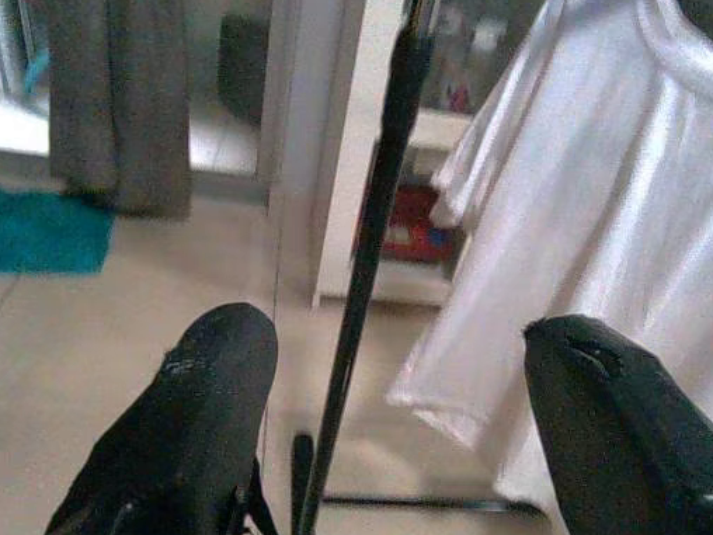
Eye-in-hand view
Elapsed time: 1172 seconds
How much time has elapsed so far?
So far, 1172 seconds have elapsed.

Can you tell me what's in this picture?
A white shirt hangs beside a thin black pole on a pale tiled floor, with white shelving, a teal mat and dark hanging fabric behind, and two black gripper fingers in front.

If you measured straight from the spot @ (x=379, y=240) to pixel (x=508, y=410) with a ruler, what would you get, in millimeters? A rough figure will do. Reply in plain English.
296 mm or so.

Let me know the depth of the spot @ (x=379, y=240). Answer in millimeters. A rough figure will do. Reply in plain English.
I'd say 490 mm.

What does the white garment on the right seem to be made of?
Soft fabric

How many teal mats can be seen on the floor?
One

In this picture, how far from the camera is pixel (x=508, y=410), in millimeters? A rough figure will do. Reply in plain English.
Close to 655 mm.

